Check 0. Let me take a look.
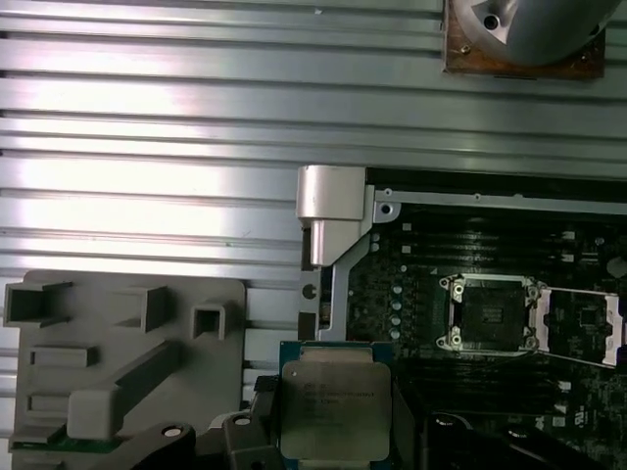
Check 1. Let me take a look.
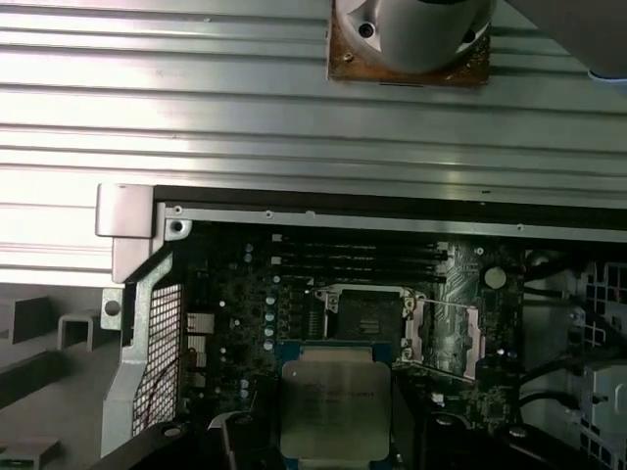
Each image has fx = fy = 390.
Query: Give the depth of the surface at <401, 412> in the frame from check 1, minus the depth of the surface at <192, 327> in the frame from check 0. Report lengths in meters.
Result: -0.203m
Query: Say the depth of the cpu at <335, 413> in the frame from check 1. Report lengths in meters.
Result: approx. 0.150m
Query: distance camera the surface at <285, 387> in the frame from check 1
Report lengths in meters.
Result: approx. 0.151m
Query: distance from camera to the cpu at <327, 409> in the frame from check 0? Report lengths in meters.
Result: approx. 0.150m
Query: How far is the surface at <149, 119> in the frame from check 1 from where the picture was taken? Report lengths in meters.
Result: approx. 0.385m
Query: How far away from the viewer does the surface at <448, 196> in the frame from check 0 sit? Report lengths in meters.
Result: approx. 0.215m
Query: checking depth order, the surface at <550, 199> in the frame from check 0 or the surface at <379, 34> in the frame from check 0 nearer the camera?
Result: the surface at <550, 199> in the frame from check 0
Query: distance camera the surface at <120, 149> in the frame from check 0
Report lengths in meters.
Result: approx. 0.387m
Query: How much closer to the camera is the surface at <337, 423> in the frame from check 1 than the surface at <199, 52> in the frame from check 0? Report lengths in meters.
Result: 0.239m
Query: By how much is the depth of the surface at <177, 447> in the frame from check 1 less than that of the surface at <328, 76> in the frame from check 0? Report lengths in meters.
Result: 0.292m
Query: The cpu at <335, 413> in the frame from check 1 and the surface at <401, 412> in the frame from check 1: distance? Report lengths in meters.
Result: approx. 0.028m
